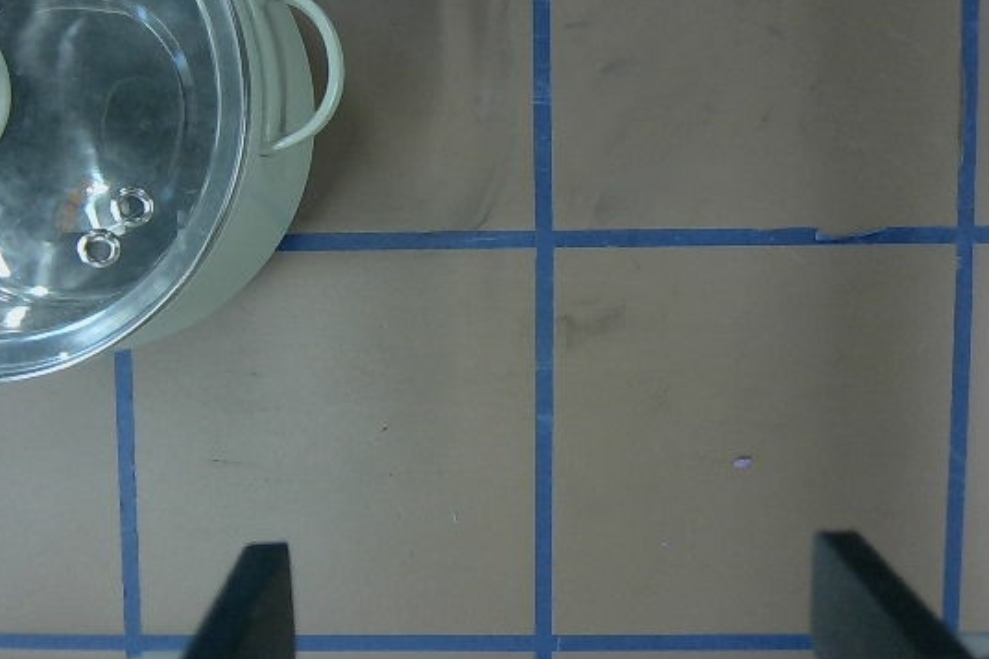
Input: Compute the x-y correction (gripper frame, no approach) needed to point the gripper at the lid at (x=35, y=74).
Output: left: 22.6 centimeters / up: 11.4 centimeters
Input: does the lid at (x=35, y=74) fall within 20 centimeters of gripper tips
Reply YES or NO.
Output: NO
